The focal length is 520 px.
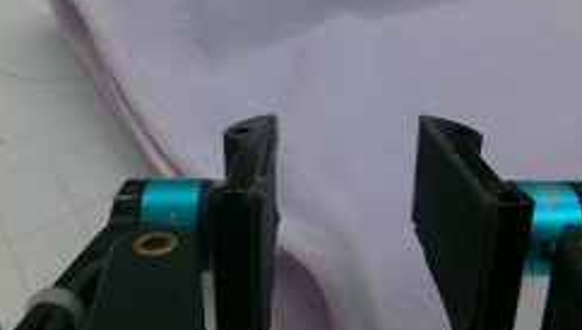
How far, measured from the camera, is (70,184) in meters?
0.164

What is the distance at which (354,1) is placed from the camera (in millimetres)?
230

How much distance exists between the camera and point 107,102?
0.188 m

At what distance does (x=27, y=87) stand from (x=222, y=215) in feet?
0.485

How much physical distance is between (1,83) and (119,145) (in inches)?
2.11

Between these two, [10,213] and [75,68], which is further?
[75,68]

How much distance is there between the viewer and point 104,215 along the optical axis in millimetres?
158

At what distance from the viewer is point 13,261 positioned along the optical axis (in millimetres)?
145

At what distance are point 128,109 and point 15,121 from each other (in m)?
0.041

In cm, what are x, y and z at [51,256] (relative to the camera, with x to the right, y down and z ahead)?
(-6.7, 2.5, 14.8)

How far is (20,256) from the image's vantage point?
14.7 cm

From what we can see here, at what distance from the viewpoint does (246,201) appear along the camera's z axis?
2.85 inches

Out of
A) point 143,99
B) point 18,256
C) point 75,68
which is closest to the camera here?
point 18,256

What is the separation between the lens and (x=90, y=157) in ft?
0.564

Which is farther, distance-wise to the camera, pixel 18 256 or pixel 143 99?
pixel 143 99

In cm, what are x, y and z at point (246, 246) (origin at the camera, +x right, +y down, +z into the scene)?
(-0.6, 1.1, 7.3)
